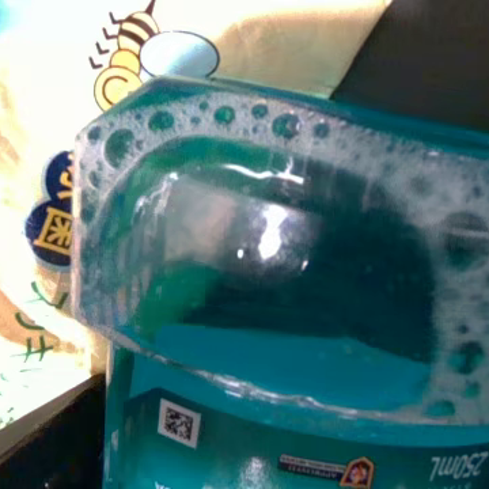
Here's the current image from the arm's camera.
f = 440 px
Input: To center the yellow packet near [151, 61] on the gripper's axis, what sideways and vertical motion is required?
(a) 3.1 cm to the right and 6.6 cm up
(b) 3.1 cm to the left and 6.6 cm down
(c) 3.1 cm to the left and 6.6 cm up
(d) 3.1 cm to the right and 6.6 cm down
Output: c
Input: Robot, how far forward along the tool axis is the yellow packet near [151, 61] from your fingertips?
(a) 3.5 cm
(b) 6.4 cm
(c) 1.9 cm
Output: a
